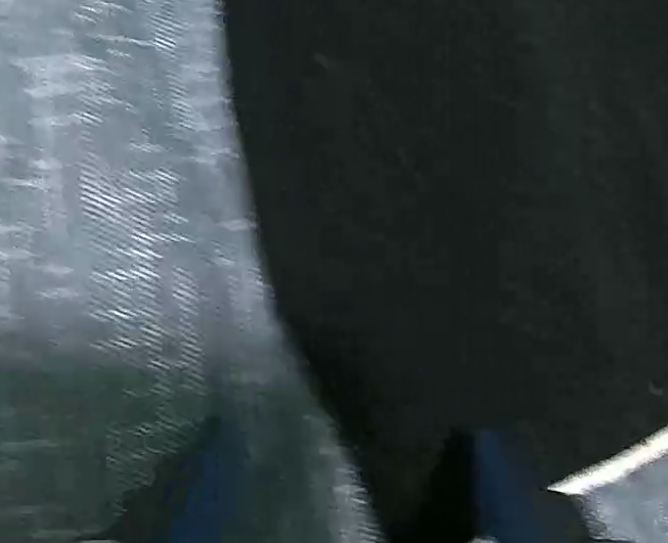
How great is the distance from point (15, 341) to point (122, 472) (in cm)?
3.7

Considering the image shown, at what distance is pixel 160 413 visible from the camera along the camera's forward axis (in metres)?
0.134

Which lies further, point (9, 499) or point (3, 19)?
point (3, 19)

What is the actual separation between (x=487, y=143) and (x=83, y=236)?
0.118 metres

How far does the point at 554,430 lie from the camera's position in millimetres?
169

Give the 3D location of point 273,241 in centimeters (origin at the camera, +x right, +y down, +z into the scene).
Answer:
(-1.5, -0.7, 15.5)

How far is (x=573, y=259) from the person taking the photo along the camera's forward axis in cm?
18.4

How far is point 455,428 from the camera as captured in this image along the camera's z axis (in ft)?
0.515

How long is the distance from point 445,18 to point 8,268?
0.490 feet

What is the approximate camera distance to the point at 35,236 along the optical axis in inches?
5.18

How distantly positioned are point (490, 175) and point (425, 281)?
41mm

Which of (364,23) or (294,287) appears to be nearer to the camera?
(294,287)

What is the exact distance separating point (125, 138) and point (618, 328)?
0.509 ft

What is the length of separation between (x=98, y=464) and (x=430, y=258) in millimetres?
98

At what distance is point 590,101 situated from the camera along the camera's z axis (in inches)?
8.21

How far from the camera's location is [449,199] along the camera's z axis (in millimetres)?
173

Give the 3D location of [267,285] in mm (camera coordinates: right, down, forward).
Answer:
(-16, 3, 152)

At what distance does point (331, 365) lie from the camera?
0.152 metres

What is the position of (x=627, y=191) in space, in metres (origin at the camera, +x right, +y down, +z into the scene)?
(0.103, -0.028, 0.203)

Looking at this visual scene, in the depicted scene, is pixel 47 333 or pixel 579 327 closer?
pixel 47 333

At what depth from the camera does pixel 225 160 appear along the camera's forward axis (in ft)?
0.511

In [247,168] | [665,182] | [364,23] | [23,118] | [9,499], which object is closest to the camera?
[9,499]

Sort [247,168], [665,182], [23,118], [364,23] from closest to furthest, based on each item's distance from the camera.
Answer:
[23,118] → [247,168] → [364,23] → [665,182]
